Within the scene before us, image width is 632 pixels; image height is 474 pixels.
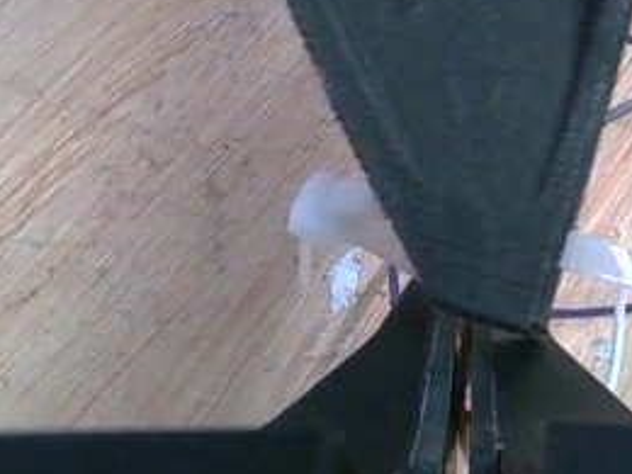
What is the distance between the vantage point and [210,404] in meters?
0.223

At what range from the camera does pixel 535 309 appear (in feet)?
0.302

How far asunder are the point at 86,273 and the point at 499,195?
0.171 m

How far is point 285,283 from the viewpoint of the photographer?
234 millimetres

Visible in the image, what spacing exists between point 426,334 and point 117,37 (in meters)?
0.202

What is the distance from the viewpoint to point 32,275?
0.250m

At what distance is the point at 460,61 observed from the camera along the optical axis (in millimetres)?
96

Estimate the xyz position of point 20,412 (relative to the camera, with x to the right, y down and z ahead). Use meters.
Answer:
(-0.066, 0.040, 0.232)

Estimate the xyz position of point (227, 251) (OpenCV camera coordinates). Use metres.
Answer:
(-0.021, 0.003, 0.242)

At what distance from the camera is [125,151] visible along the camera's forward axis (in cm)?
26.4

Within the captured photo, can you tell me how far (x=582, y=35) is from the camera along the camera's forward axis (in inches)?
3.71

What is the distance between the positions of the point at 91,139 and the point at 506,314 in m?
0.196

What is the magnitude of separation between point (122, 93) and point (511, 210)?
19.9cm

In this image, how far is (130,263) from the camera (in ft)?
0.807

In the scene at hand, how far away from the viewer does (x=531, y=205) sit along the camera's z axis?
0.305 ft

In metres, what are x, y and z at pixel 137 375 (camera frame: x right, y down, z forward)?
(-0.040, 0.032, 0.230)
